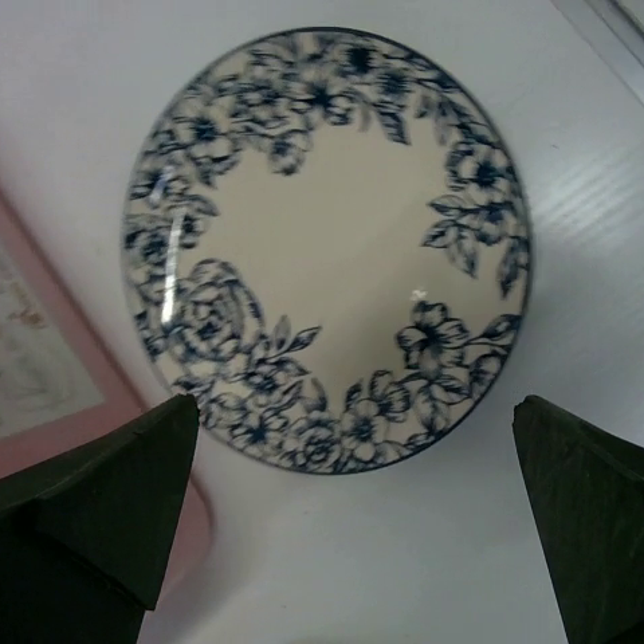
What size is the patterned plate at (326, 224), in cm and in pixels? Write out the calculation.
Real size ≈ 21.3 cm
Edges: (326, 28), (326, 472)
Size in the image = 472 − 28 = 444 px
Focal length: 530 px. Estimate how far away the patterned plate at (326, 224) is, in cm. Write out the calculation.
Distance = focal length × real size ÷ size in the image = 530 × 21.3 ÷ 444 = 25.4 cm
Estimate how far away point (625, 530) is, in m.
0.09
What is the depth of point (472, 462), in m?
0.26
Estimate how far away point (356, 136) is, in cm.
25.6
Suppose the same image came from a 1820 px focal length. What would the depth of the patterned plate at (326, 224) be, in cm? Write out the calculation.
Distance = focal length × real size ÷ size in the image = 1820 × 21.3 ÷ 444 = 87.3 cm
